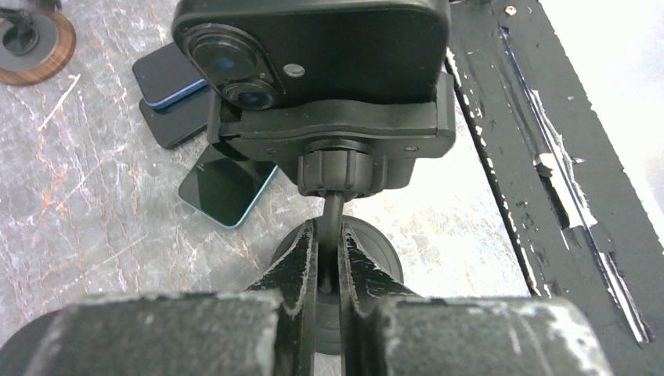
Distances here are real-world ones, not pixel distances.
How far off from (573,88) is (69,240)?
494 mm

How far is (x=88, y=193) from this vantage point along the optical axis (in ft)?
1.039

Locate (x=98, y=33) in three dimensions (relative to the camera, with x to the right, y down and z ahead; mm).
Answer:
(-260, -169, 364)

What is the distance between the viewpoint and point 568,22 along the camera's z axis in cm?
34.4

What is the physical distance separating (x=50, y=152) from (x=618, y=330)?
53.2cm

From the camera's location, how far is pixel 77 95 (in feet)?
1.131

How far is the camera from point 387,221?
0.300 meters

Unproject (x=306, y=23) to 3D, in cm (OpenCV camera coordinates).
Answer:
(-0.7, -3.8, 7.8)

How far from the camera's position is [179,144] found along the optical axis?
0.319 m

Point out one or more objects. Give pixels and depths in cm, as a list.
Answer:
- phone [330, 47]: 8.5 cm

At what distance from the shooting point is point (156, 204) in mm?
312

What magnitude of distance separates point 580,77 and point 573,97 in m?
0.024

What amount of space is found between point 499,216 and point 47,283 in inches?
15.90

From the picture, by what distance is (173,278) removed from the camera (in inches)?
11.56

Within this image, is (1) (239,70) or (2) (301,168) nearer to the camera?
(1) (239,70)

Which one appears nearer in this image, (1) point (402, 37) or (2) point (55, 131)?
(1) point (402, 37)

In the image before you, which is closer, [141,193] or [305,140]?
[305,140]

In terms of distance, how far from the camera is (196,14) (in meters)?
0.078
